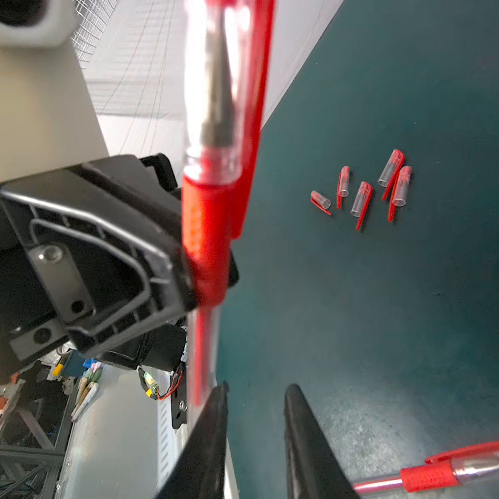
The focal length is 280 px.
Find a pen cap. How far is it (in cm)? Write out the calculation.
Location: (400, 194)
Opposite edges: (398, 206), (405, 166)
Span in the image = sqrt((405 - 398)**2 + (206 - 166)**2) = 41 px
Actual span ~ 3.8 cm
Distance = focal length * actual span / span in the image = 280 * 3.8 / 41 = 26.0 cm
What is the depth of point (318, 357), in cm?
25.2
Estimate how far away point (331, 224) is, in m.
0.314
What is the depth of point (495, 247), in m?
0.185
